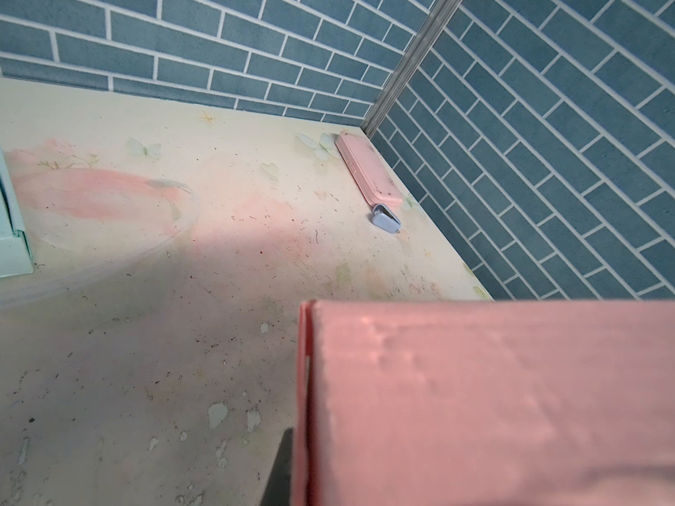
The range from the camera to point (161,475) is 20.0 centimeters.
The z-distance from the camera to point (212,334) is 28.6 centimeters.
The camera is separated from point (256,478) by 23.5 centimeters.
